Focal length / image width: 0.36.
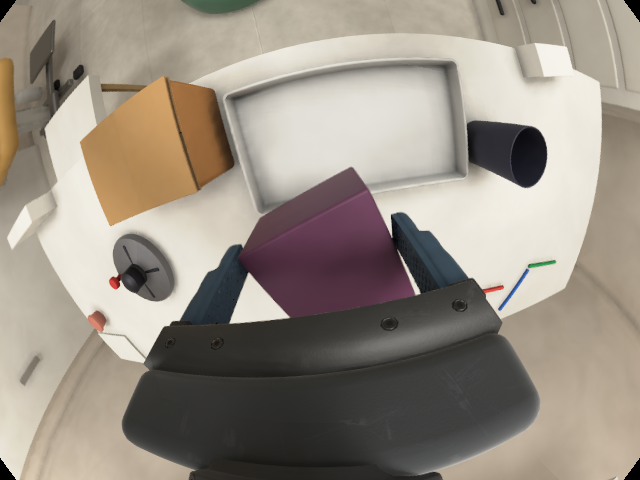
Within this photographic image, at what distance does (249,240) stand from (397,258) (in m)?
0.099

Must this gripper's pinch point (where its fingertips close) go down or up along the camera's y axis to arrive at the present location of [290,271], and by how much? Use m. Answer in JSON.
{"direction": "down", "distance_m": 0.018}

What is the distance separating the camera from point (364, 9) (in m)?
0.666

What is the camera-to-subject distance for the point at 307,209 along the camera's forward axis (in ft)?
0.466

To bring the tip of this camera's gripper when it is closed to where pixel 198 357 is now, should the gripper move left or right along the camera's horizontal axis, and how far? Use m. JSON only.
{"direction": "left", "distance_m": 0.034}

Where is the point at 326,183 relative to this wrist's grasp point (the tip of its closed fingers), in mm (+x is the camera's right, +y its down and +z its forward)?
(7, -43, 16)

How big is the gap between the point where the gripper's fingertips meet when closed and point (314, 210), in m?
0.026

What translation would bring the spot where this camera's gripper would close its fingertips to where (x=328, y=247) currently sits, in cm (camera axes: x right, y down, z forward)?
(0.7, 0.3, -1.7)

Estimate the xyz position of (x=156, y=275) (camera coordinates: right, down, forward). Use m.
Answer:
(-0.340, 0.074, 0.399)

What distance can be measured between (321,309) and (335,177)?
0.097 m

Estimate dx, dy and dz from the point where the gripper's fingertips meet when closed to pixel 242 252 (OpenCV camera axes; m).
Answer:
(-0.047, 0.007, -0.009)

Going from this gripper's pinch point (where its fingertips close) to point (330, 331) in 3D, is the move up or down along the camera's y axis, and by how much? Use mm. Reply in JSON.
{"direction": "down", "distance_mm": 23}

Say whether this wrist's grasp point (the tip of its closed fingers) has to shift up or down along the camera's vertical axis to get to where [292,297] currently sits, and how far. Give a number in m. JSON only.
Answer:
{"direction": "down", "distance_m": 0.038}

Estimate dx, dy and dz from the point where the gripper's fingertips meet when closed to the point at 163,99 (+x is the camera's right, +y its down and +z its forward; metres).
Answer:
(-0.150, -0.138, 0.010)

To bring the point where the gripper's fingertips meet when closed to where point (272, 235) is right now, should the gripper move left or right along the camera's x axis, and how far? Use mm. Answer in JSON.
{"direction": "left", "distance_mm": 26}

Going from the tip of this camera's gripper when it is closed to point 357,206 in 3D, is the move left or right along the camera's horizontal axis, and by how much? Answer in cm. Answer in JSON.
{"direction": "right", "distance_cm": 2.2}

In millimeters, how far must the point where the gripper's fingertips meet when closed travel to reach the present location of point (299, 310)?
51

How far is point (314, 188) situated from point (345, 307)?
0.299 ft

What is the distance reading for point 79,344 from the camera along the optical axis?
106.4 cm

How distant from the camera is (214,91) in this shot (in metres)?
0.262
